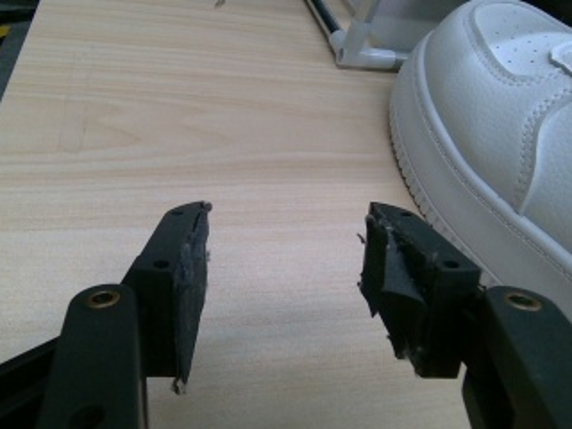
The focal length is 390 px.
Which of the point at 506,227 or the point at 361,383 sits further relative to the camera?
the point at 506,227

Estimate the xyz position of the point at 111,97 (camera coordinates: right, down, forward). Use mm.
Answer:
(-85, -57, 182)

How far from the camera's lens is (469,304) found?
0.077 metres

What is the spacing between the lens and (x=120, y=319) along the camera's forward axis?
0.060 m

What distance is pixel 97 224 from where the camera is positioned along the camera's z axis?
135mm

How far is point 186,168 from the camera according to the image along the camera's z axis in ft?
0.534

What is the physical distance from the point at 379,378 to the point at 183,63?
0.605 feet

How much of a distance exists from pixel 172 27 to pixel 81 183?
0.139 metres

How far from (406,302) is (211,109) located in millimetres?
145

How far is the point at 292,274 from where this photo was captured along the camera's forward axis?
0.142 metres

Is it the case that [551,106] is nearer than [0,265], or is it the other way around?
[0,265]

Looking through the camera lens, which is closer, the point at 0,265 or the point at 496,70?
the point at 0,265

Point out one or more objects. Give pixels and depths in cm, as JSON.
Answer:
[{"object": "rack leg", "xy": [361, 45], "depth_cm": 23.8}, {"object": "wooden table", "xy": [143, 115], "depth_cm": 17.9}, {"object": "white sneaker", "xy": [535, 152], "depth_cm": 13.8}]

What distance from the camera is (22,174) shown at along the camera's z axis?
0.464 ft

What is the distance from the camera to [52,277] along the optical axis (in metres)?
0.119

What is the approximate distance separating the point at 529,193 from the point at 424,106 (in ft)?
0.210

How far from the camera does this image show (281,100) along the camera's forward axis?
8.27 inches

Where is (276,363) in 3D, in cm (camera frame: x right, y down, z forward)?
(-0.3, 4.6, 11.9)
